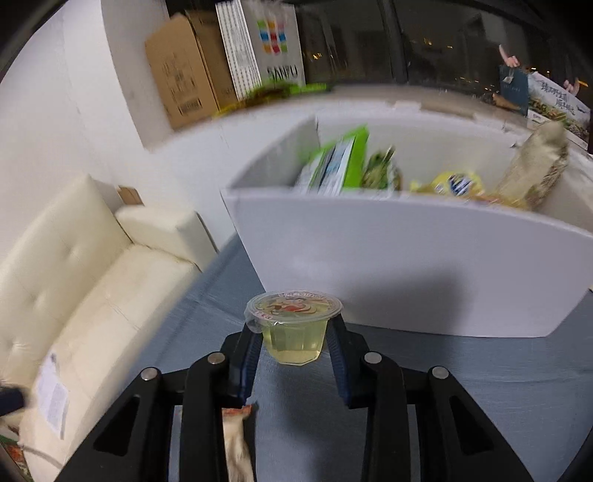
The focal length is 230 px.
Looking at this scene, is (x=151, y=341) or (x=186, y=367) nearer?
(x=186, y=367)

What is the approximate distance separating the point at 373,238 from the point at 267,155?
0.113 meters

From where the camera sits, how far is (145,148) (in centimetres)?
56.3

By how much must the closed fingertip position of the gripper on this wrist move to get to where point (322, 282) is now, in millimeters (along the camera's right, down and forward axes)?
(18, -20, 17)

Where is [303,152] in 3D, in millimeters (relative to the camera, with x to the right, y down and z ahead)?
(12, -114, 231)

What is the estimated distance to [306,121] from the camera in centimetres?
23.3

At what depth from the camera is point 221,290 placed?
227 millimetres

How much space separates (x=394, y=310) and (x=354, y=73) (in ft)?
2.854

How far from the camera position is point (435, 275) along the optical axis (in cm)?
10.6

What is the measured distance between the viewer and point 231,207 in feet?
0.414

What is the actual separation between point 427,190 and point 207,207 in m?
0.582

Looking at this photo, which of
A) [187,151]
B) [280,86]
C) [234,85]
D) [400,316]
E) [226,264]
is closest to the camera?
[400,316]

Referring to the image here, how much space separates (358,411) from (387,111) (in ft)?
1.167

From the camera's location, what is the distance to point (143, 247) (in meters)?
0.853

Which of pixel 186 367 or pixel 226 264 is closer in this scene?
pixel 186 367

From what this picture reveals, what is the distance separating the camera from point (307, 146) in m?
0.238

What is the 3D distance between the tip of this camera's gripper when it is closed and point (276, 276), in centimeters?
4.1

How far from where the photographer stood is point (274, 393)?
142mm

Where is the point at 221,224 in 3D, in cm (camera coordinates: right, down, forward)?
(-21.3, -9.5, 66.0)

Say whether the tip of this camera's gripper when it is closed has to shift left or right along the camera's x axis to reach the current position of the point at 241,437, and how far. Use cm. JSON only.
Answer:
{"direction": "left", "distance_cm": 3.4}

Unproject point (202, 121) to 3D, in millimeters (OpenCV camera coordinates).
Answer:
(-257, -387, 533)

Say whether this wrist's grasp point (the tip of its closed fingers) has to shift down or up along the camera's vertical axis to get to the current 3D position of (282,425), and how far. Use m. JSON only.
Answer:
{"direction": "down", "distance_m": 0.078}

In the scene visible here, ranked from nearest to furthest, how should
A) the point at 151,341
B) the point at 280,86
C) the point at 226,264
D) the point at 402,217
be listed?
the point at 402,217, the point at 151,341, the point at 226,264, the point at 280,86

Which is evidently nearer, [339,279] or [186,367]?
[339,279]

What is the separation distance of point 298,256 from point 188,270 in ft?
2.156

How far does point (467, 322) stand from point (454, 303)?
0.103 ft

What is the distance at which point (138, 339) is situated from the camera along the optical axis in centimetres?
52.1
